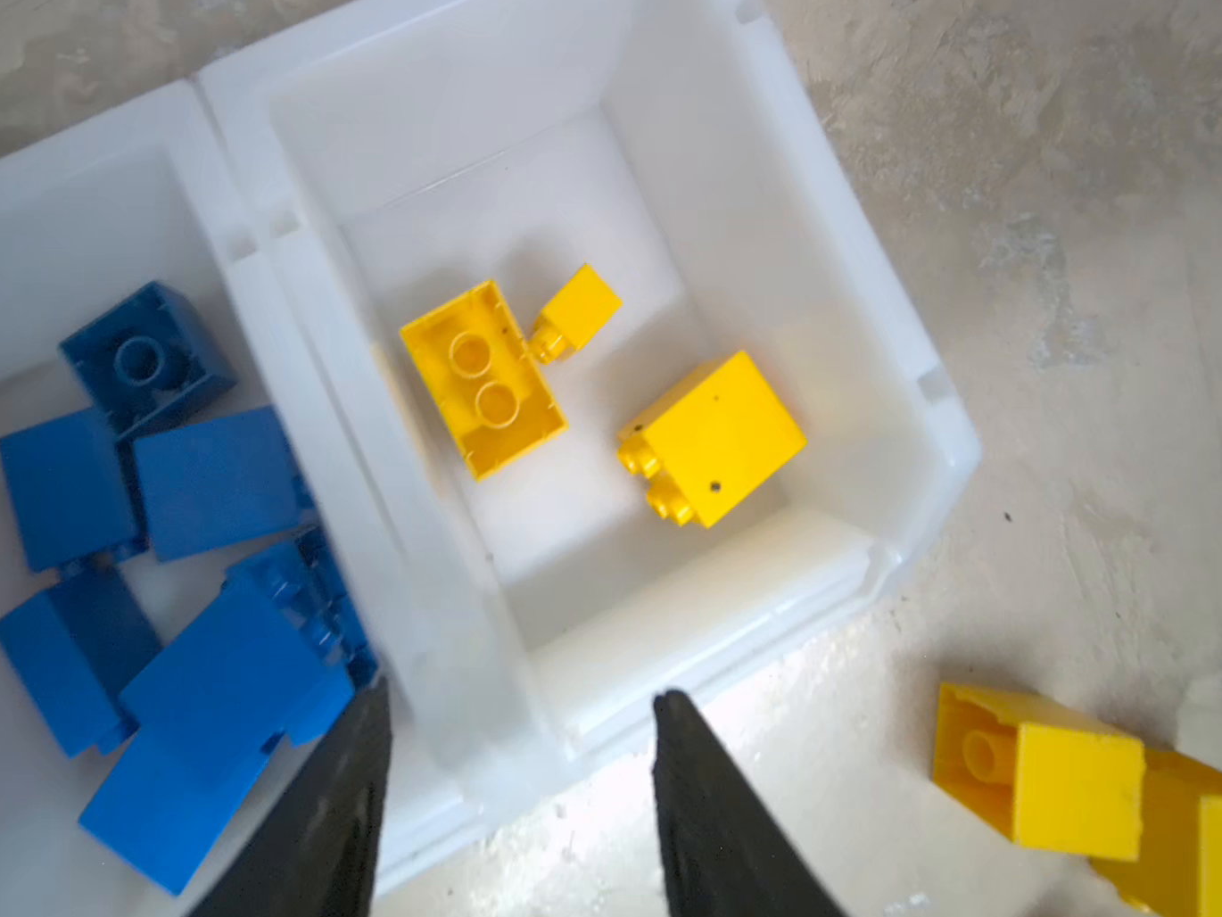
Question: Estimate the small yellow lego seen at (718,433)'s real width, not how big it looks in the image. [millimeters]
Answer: 48 millimeters

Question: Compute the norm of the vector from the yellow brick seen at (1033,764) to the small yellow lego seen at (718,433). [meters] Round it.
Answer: 0.13 meters

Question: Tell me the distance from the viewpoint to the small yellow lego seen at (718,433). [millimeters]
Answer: 171 millimeters

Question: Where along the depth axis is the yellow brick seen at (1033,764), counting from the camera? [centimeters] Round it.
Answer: 17 centimeters

